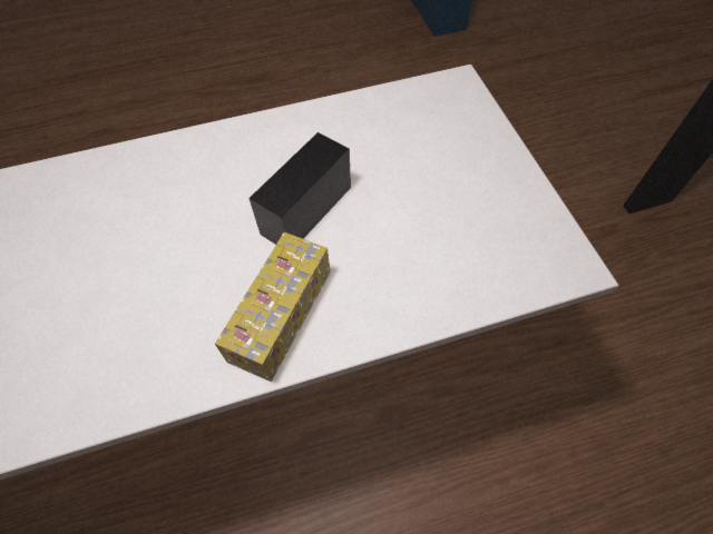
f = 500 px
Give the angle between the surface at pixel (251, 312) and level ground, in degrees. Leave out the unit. 0
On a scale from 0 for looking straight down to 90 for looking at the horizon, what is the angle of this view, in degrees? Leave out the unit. 31
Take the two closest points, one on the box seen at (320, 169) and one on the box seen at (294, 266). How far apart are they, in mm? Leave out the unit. 8
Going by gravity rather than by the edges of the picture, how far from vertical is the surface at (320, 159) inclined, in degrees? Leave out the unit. 90
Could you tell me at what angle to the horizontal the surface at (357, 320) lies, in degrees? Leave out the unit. 0
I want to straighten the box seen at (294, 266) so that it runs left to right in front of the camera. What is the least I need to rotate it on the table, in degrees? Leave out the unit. 66
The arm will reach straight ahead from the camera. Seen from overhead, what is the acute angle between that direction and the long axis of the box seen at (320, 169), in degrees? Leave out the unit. 37
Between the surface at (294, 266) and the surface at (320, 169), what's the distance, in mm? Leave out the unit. 198
